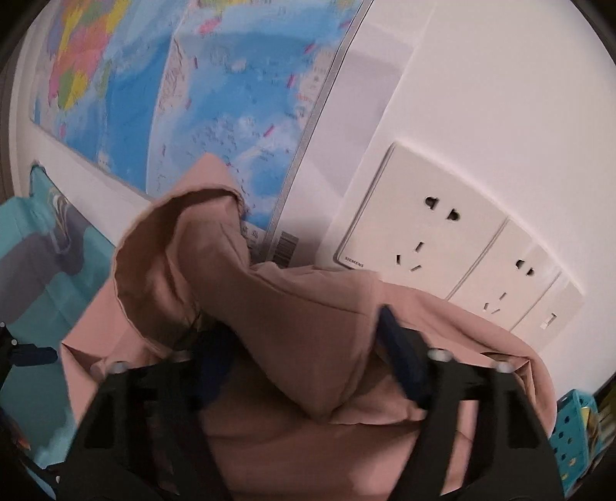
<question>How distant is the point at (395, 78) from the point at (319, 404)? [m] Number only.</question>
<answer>0.189</answer>
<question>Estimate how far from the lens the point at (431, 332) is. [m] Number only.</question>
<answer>0.156</answer>
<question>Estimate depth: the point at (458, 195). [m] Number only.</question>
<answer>0.129</answer>
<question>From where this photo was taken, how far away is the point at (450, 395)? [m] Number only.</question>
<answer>0.054</answer>
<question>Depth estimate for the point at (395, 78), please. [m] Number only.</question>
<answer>0.109</answer>
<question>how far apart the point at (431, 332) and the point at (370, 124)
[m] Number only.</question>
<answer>0.153</answer>
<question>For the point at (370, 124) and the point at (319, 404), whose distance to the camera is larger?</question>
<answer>point at (370, 124)</answer>
